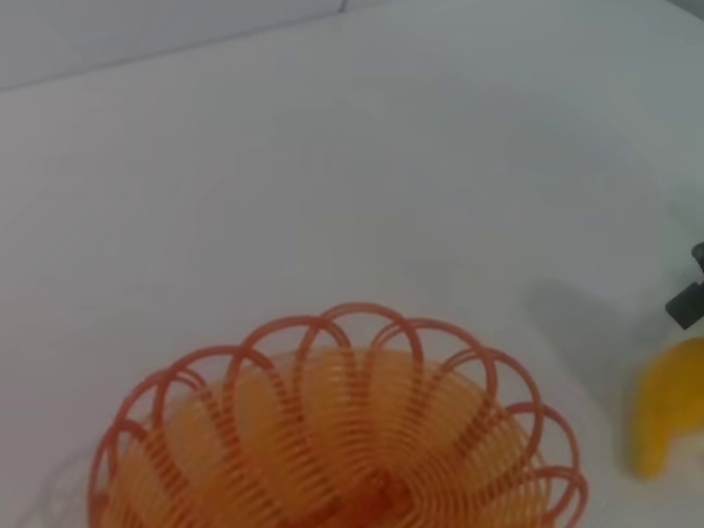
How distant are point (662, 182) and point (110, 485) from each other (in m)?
0.432

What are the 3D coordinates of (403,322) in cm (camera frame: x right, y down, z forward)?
(2.1, 2.4, 39.6)

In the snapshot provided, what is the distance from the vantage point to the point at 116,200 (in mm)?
470

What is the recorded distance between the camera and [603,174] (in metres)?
0.617

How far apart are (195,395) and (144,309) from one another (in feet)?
0.271

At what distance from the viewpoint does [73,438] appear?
35.5cm

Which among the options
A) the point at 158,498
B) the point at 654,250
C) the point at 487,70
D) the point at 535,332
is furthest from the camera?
the point at 487,70

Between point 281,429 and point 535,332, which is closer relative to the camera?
point 281,429

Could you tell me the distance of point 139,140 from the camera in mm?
514

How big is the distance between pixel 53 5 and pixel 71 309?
17.9 centimetres

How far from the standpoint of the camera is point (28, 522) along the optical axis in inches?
12.78

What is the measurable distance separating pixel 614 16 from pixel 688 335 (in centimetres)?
41.0

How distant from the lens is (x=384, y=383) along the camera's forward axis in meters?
0.394

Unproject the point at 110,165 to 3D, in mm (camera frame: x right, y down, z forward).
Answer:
(-122, -50, 491)

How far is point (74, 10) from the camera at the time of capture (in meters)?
0.506

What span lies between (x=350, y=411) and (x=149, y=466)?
8.9 cm

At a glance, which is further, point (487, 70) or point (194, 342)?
point (487, 70)

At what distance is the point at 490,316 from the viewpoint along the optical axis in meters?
0.478

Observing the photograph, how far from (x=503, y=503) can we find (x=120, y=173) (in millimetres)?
249

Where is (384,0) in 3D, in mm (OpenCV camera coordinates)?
(23, -193, 721)

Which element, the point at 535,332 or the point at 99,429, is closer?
the point at 99,429

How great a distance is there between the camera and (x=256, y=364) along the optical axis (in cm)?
36.2

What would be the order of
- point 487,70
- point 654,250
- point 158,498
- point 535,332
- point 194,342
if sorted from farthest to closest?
point 487,70
point 654,250
point 535,332
point 194,342
point 158,498
